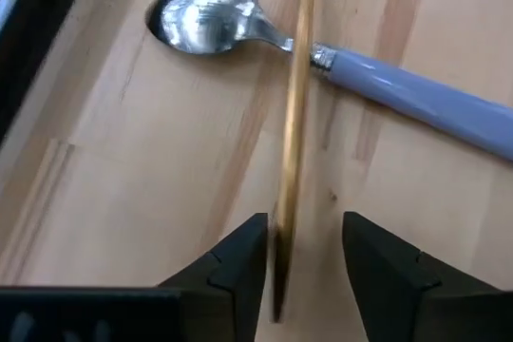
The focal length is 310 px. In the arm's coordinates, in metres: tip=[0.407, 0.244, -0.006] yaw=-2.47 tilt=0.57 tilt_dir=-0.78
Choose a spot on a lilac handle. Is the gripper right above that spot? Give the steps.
Lilac handle: at (422, 95)
Where the gripper would land: (309, 227)
Offset right in the image: about 0.040 m
Offset up in the image: about 0.046 m
Image right, in the arm's axes = (cos(yaw), sin(yaw)) = (cos(-2.47), sin(-2.47)) = (-0.783, -0.622)
Image up, in the arm's axes = (-sin(yaw), cos(yaw)) = (0.622, -0.783)
Move = offset right * image right + offset up * image up = 0.040 * (-0.783, -0.622) + 0.046 * (0.622, -0.783) = (-0.003, -0.061) m
New position = tip + move = (0.407, 0.244) + (-0.003, -0.061) = (0.404, 0.183) m
Distance to move = sqrt((-0.003)^2 + (-0.061)^2) = 0.061 m
Lined up (within 0.02 m)? 0.061 >= 0.02, so no
